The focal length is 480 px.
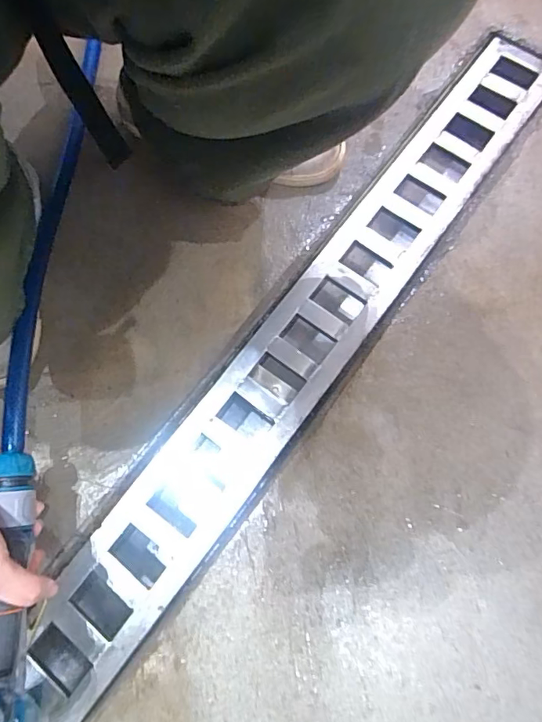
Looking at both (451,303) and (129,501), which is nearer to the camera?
(129,501)

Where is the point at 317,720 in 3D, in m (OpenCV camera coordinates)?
(0.033, 0.272, 0.379)

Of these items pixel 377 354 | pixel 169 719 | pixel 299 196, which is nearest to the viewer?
pixel 169 719

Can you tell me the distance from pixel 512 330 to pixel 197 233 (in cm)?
32.5

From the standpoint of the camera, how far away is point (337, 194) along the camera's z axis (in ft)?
1.685

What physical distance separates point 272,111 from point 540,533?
1.279ft

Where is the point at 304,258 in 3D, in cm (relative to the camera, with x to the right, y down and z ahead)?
(3.1, -10.6, 49.7)

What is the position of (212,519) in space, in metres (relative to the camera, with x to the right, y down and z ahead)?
(-0.055, 0.140, 0.431)

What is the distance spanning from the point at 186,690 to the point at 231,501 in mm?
146

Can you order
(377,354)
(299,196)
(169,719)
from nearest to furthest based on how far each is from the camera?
1. (169,719)
2. (377,354)
3. (299,196)

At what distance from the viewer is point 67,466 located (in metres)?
0.427

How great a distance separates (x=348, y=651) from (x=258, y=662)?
0.232 ft

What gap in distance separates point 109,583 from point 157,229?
1.123 feet

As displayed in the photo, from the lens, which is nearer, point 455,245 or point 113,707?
point 113,707

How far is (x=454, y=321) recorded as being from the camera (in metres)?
0.476

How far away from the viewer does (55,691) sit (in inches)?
15.22

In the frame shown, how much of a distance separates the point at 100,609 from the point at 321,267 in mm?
376

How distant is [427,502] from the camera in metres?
0.425

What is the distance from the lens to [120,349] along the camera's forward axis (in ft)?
1.514

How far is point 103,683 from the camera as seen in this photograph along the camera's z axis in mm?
388

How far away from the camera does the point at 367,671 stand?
388mm

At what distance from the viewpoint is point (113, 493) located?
0.429 metres

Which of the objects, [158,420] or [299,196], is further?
[299,196]
